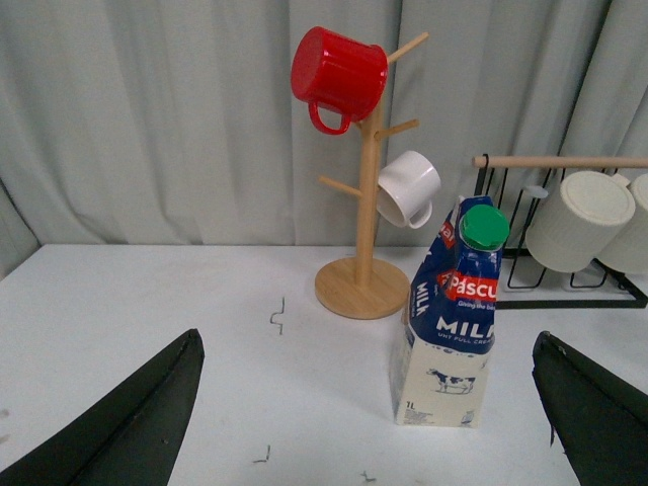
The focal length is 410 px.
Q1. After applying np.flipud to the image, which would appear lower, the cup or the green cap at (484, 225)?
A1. the cup

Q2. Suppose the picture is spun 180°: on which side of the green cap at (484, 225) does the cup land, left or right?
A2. right

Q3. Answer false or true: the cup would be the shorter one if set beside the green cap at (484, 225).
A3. false

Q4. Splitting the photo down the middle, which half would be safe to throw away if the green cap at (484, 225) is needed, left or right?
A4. left

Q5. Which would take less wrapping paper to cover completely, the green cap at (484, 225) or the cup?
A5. the green cap

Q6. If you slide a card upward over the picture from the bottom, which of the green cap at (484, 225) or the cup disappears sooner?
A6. the green cap

